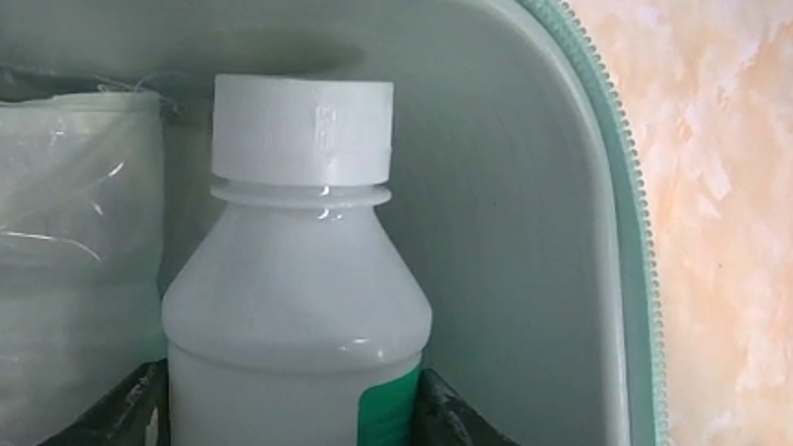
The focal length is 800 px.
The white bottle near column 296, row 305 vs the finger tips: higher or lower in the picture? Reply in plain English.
The white bottle near column 296, row 305 is higher in the picture.
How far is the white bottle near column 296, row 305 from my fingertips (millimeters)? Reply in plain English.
About 38 millimeters straight-line.
